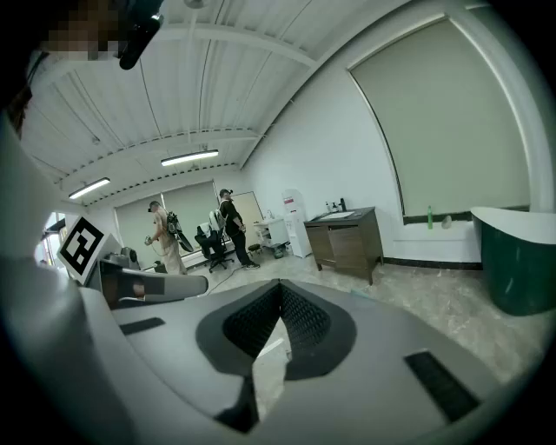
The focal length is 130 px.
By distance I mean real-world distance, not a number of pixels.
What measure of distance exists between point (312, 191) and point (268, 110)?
191.1 centimetres

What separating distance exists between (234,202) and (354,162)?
3745 mm

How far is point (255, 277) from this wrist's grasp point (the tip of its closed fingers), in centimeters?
237.2

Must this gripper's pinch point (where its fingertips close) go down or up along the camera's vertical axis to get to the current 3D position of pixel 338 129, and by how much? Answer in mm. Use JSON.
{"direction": "up", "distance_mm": 1218}

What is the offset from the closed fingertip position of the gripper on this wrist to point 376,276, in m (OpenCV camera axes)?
(1.139, 0.646, 1.170)

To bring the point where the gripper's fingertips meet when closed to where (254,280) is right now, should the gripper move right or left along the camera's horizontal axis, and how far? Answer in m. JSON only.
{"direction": "left", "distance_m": 0.453}

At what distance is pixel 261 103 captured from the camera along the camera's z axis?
2.006 m

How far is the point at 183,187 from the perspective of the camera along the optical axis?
3863 millimetres

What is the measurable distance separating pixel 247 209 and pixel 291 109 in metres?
3.220

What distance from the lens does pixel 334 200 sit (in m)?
1.914

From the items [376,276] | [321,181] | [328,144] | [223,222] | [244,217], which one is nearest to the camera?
[376,276]

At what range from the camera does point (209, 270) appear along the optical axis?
297.4cm

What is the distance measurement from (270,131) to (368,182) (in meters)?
2.397

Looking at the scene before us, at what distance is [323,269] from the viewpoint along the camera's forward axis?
185.0 cm

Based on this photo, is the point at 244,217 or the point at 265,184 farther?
the point at 244,217

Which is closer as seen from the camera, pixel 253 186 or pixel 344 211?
pixel 344 211

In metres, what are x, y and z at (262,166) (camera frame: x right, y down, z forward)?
(-0.490, -1.411, 3.470)

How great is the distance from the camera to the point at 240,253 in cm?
269.5

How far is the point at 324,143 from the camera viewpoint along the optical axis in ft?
5.677

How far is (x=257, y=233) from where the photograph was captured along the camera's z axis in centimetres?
314.3

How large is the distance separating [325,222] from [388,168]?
0.960 meters

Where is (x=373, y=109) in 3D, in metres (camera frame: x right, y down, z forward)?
(1.129, -1.327, 1.129)

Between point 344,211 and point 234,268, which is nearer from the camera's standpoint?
point 344,211

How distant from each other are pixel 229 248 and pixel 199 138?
10.480ft

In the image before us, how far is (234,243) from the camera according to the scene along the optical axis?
8.810 ft

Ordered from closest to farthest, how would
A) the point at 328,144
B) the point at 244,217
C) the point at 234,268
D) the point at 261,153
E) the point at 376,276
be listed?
the point at 376,276, the point at 328,144, the point at 234,268, the point at 261,153, the point at 244,217

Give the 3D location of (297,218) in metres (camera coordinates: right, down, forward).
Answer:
(0.324, 0.017, 2.498)
